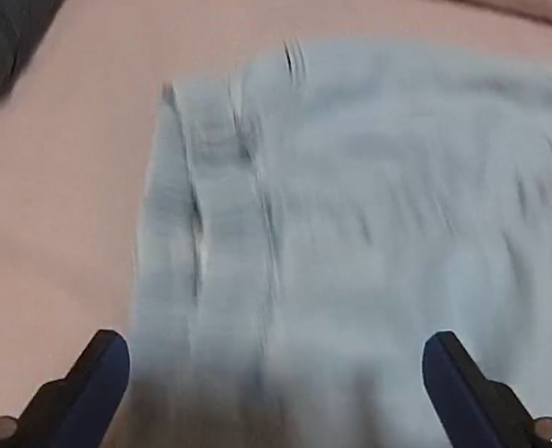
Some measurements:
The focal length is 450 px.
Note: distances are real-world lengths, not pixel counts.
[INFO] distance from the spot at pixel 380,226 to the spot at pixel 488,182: 6.8 centimeters
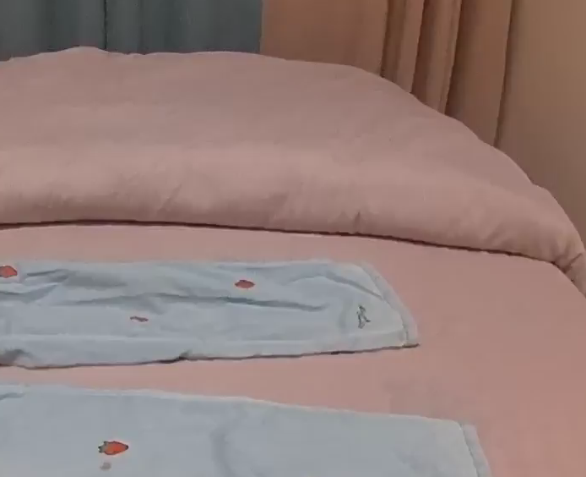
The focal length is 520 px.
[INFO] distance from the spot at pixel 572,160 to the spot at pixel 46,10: 128.7 centimeters
